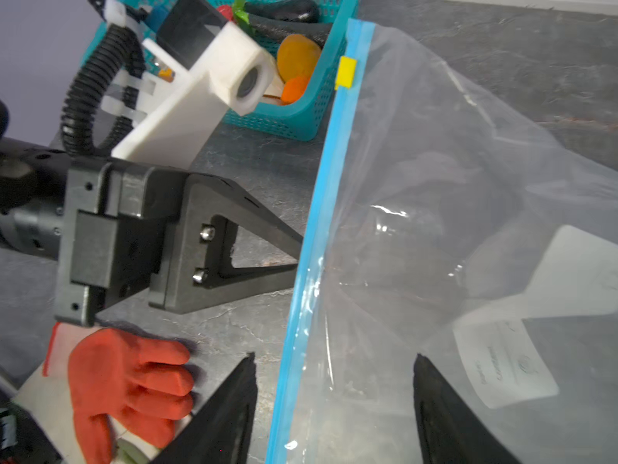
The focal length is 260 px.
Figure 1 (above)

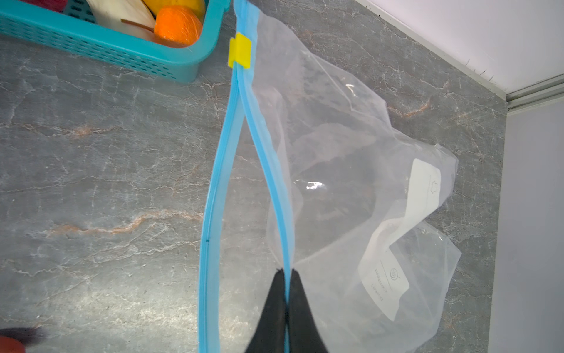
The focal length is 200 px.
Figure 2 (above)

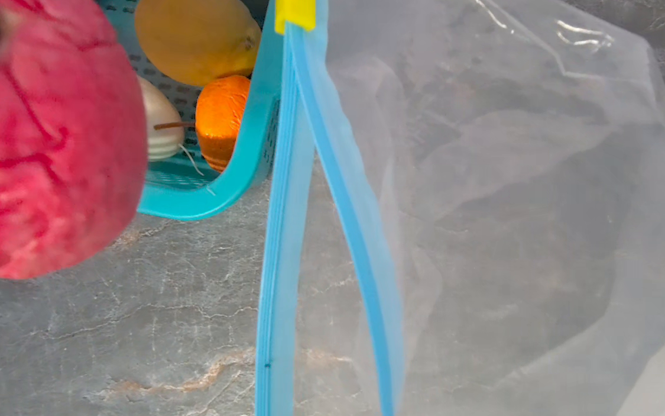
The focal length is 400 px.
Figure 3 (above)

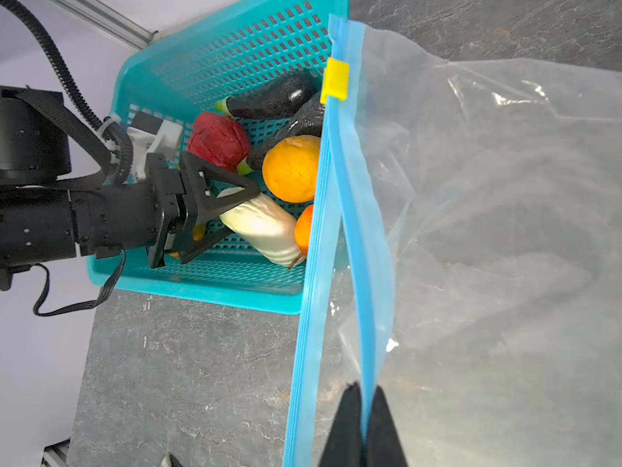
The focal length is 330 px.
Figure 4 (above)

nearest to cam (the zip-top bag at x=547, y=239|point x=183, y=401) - The zip-top bag at x=547, y=239
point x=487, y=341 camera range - 10 inches
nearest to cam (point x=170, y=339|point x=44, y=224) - Point x=44, y=224
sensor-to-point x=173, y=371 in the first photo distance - 13 inches
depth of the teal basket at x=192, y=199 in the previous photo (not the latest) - 8 inches
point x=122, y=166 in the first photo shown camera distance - 4 inches
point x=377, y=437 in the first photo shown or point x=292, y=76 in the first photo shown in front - Point x=377, y=437 in the first photo shown
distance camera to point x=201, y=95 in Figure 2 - 10 inches
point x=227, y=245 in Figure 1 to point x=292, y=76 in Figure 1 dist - 10 inches
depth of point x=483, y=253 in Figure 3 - 10 inches
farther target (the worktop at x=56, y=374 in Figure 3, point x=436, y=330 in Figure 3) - The worktop at x=56, y=374 in Figure 3
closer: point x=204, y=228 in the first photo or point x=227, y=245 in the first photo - Point x=204, y=228 in the first photo
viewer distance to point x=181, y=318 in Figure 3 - 12 inches
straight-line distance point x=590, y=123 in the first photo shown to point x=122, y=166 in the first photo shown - 17 inches
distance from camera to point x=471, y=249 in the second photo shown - 14 inches
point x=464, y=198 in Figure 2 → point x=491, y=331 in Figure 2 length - 9 inches
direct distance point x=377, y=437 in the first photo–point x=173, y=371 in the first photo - 9 inches
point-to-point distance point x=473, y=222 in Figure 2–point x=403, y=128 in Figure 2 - 9 inches
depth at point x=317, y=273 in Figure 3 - 11 inches
